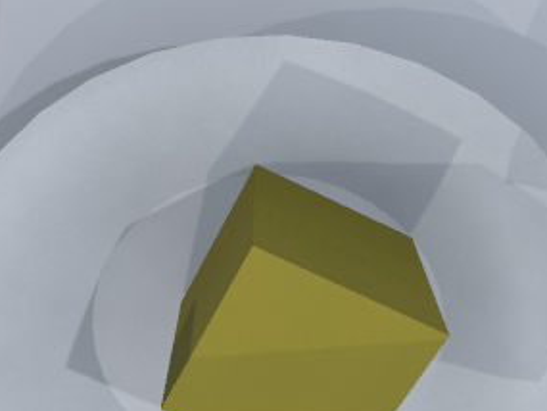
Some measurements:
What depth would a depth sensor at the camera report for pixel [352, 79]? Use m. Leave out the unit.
0.149
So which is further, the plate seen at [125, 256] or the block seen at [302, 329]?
plate
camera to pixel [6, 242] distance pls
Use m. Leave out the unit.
0.164
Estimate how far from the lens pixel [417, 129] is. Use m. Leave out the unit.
0.155
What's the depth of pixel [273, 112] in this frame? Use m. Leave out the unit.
0.155
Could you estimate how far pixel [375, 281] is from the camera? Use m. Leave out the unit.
0.143
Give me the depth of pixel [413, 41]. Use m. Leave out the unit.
0.161
